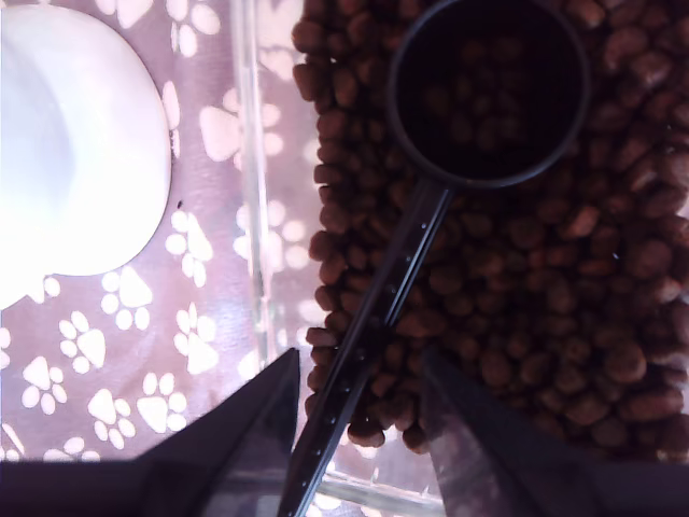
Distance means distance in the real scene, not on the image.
Distance from the point at (368, 89) to the point at (138, 357)? Say it as you would aloud.
Eighteen centimetres.
Distance from the point at (345, 157) to the point at (598, 401)? Say it as you would aloud.
Nine centimetres.
Distance from the point at (132, 238) to the point at (382, 392)? Say it as you would aloud.
Fourteen centimetres.
